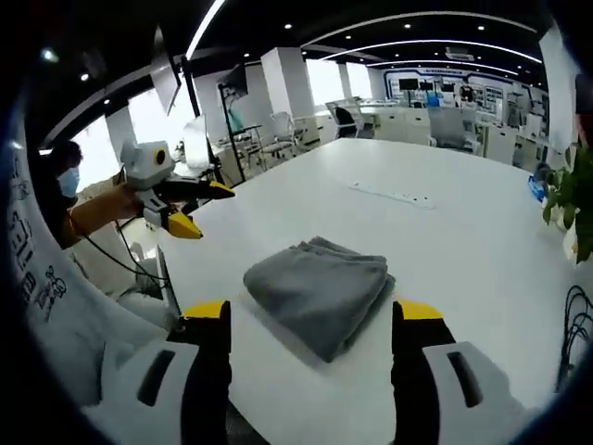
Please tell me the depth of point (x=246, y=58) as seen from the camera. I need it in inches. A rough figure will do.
Estimated at 144 inches.
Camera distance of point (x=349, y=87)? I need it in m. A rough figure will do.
About 5.56 meters from the camera.
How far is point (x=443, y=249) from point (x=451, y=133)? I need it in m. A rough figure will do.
About 2.18 meters, straight-line.
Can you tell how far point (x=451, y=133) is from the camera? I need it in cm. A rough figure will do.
About 164 centimeters from the camera.
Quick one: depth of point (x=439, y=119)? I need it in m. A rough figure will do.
Close to 1.67 meters.
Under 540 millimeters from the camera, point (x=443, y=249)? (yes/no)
yes
